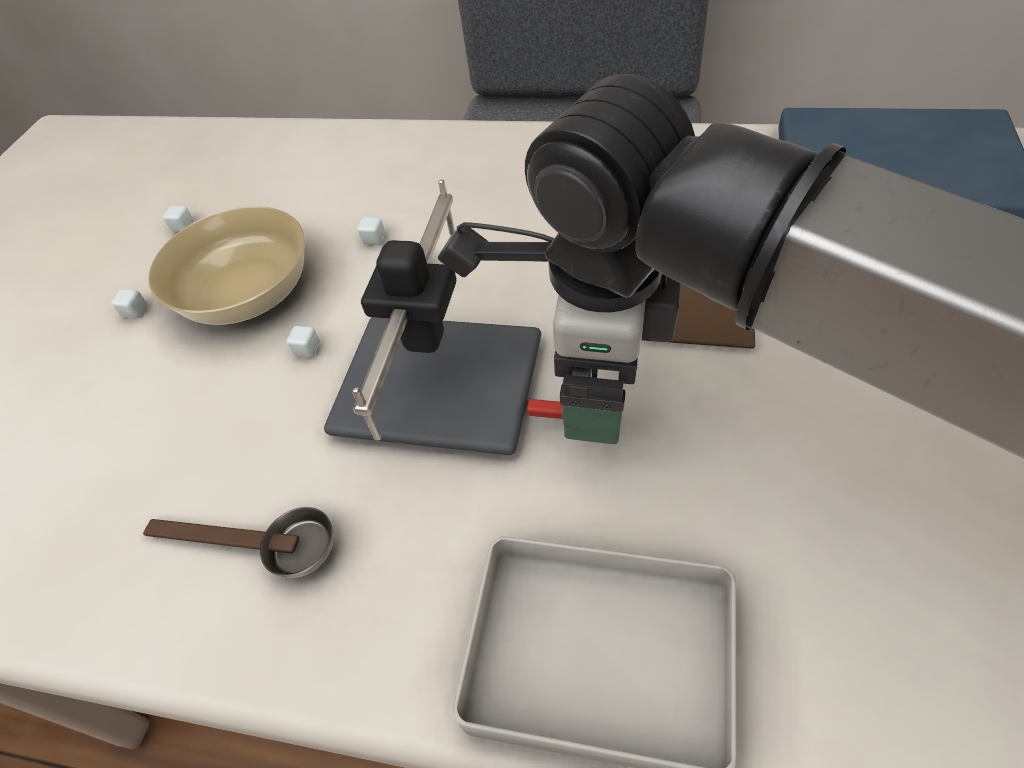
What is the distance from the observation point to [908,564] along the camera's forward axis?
456mm

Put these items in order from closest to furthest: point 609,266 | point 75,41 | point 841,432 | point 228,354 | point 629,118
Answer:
point 629,118, point 609,266, point 841,432, point 228,354, point 75,41

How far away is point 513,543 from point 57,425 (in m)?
0.433

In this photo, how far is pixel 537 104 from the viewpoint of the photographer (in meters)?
1.307

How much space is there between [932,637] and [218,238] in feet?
2.308

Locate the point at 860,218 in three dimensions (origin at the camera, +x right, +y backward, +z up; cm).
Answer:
(14.6, -28.9, 6.9)

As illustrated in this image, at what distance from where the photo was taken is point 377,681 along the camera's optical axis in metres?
0.445

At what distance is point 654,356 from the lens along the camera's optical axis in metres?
0.587

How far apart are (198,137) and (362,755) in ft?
2.553

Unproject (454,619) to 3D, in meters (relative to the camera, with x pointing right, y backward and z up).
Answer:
(-0.039, -0.465, -0.159)

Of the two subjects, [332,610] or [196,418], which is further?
[196,418]

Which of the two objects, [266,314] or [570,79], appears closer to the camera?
[266,314]

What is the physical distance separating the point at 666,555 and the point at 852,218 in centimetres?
26.9

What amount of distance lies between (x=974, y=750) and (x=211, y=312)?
0.636 m

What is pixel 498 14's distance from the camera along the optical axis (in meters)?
1.197

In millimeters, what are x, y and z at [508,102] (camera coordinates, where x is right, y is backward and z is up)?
(-7, -1322, 541)

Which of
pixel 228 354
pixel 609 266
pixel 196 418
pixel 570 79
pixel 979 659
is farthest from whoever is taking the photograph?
pixel 570 79

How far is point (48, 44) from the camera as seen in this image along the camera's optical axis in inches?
67.34

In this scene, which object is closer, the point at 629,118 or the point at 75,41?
the point at 629,118

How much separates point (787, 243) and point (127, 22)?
6.088 feet

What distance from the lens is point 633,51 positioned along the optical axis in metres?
1.203

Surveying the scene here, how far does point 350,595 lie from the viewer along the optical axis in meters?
0.483

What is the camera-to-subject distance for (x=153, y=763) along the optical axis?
1.140 metres
